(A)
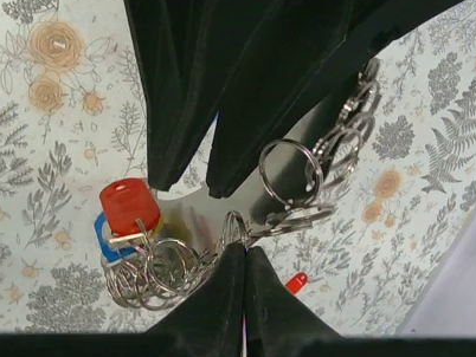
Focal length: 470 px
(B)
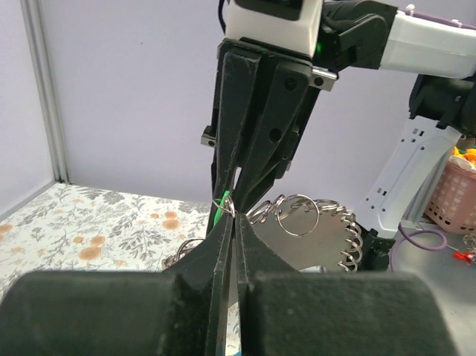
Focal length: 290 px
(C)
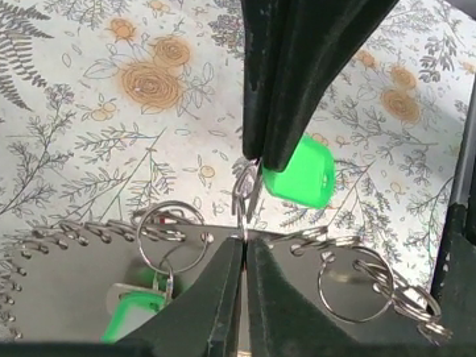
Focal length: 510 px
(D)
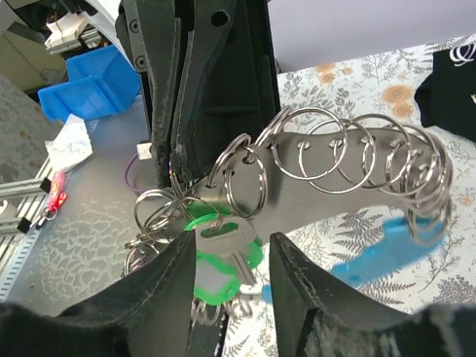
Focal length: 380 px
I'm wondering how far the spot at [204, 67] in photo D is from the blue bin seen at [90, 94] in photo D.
Roughly 33.3 inches
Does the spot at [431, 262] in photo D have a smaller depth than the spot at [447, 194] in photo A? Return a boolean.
True
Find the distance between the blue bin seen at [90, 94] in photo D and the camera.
Roughly 35.7 inches
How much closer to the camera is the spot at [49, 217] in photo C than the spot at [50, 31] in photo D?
45.2 inches
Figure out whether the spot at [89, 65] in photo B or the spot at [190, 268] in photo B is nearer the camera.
The spot at [190, 268] in photo B
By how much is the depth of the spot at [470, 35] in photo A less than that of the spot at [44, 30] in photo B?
5.5 inches
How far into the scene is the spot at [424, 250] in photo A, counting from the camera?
Roughly 26.3 inches
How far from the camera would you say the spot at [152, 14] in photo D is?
Roughly 6.7 inches
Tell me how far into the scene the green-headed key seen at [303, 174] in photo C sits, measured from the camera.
Roughly 6.4 inches
